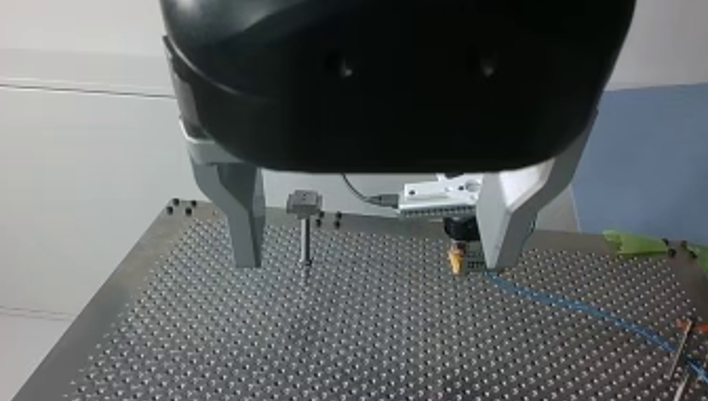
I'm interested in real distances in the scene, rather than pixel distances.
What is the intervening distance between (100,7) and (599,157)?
117.7 centimetres

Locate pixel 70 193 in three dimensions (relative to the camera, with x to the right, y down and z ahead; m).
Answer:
(-0.717, -0.019, 1.598)

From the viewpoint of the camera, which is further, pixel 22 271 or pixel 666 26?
pixel 22 271

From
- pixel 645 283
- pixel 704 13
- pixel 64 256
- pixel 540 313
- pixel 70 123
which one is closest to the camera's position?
pixel 540 313

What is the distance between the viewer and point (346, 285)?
85.1cm

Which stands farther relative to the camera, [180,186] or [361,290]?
[180,186]

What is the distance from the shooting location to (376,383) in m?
0.69

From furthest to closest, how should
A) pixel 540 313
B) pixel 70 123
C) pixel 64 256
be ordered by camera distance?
pixel 64 256
pixel 70 123
pixel 540 313

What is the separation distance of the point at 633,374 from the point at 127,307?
23.59 inches

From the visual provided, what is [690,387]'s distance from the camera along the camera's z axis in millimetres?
707

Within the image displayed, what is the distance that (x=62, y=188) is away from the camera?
159.4cm

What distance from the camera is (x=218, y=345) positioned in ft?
2.39

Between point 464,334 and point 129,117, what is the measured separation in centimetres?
102.4

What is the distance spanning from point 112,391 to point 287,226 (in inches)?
15.68

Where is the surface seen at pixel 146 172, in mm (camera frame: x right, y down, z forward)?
(-504, -69, 1539)

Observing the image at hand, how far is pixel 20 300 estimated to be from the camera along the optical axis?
1.81m

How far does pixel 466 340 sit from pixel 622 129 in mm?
694

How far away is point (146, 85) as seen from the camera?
4.763 ft

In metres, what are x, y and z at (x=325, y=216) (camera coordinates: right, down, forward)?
(-0.046, 0.025, 1.023)

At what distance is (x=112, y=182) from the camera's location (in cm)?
156.6

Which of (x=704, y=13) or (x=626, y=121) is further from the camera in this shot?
(x=704, y=13)

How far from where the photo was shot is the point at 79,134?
59.49 inches

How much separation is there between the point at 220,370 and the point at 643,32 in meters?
1.16
